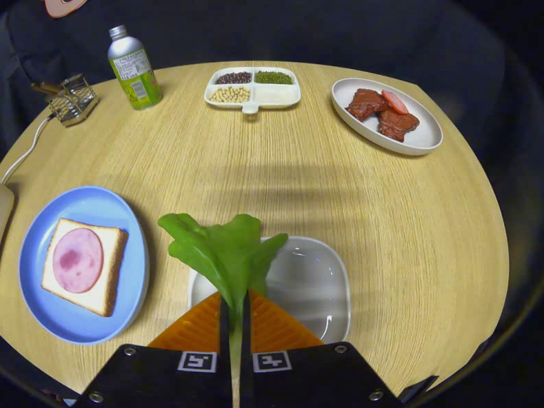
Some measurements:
depth from camera for point column 254, row 153
Measure in cm. Roughly is fine. 28 centimeters.
I'd like the distance from the camera to the round ham slice @ column 77, row 259. Measure in cm. Roughly is fine. 16 centimeters.
Point column 415, row 280 to the white tray @ column 314, row 289, how far? Measure in cm. Roughly is fine. 12 centimeters.
Report the depth value at the white tray @ column 314, row 289. Measure in cm. Roughly is fine. 19 centimeters.
Say how much deeper point column 222, row 93 sits than point column 415, row 280. Measure in cm. Roughly is fine. 13 centimeters.
Would point column 258, row 259 be more than 40 centimeters from the camera in this shot? Nope.
Which of point column 292, row 254 and point column 383, row 97 is at the greater distance from the camera? Point column 383, row 97.
Report the depth value at point column 413, row 291. Measure in cm. Roughly is fine. 19 centimeters.
